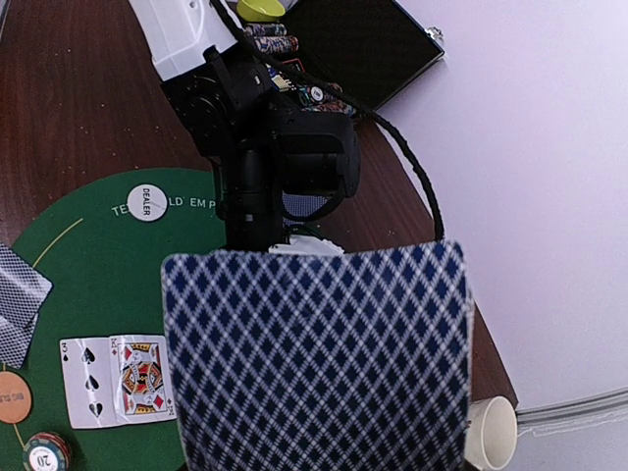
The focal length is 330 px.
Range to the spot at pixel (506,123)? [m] 0.508 metres
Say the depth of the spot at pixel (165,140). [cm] 39.6 centimetres
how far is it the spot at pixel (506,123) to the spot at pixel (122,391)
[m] 0.674 metres
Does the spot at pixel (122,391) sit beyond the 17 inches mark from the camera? no
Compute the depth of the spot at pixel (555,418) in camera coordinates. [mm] 493 millimetres
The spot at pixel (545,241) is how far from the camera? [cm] 50.2 centimetres
